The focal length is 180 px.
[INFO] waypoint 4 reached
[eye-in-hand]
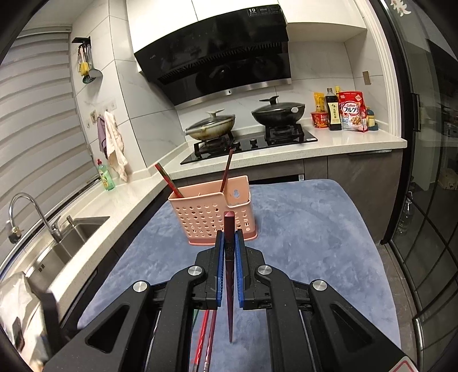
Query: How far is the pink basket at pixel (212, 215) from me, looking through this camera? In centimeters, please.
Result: I'd estimate 39.7 centimeters.
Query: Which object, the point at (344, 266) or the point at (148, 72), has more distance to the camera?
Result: I'd go with the point at (148, 72).
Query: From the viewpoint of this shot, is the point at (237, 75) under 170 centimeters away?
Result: Yes
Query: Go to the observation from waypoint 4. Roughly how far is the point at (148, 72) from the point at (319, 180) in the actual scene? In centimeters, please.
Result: It comes to 113.9 centimeters.
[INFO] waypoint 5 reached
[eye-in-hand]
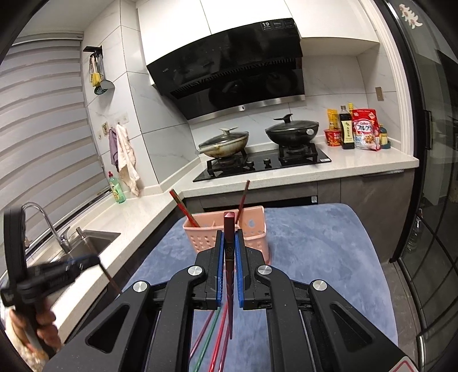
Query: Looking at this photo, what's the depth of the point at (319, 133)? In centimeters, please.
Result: 114.5 centimeters from the camera.
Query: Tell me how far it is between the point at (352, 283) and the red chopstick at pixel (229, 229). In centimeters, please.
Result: Estimated: 36.2 centimeters.
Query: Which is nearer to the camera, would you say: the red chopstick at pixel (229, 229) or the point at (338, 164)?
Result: The red chopstick at pixel (229, 229) is in front.
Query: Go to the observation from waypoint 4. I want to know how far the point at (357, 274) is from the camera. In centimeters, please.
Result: 25.2 centimeters.
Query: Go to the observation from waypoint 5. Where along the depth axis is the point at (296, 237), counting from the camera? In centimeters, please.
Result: I'd estimate 48.0 centimeters.
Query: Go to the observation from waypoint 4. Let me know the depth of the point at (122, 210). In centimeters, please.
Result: It's about 63.6 centimeters away.
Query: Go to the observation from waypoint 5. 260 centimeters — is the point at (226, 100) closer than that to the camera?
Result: Yes
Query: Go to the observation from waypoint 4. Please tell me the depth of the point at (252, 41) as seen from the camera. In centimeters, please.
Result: The camera is 70.0 centimeters from the point at (252, 41).
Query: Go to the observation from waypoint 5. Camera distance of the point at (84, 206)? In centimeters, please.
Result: Depth: 85.1 centimeters.
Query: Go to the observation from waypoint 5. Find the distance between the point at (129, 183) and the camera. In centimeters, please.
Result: It's about 95.3 centimeters away.
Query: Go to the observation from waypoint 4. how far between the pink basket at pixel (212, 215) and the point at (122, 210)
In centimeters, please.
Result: Approximately 47.3 centimeters.
